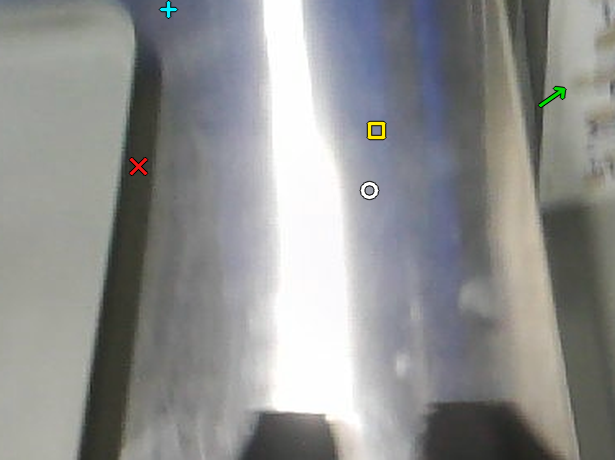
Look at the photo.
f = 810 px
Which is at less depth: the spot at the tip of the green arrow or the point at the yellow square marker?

Looks like the point at the yellow square marker.

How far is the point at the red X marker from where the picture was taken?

Close to 12.8 inches.

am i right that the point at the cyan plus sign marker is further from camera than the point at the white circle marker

yes

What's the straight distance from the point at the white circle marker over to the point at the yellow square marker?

Straight line: 1.1 inches.

